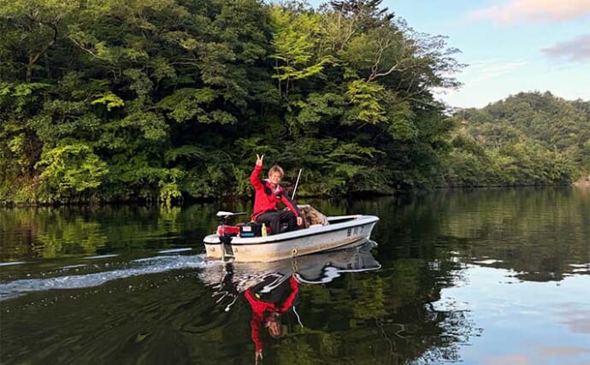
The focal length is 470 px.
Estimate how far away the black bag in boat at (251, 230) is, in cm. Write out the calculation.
Endpoints: (240, 229), (261, 229)
True size ≈ 36.5 cm
Size in the image = 261 - 240 = 21 px
Depth = focal length * true size / size in the image = 470 * 36.5 / 21 = 816.9 cm
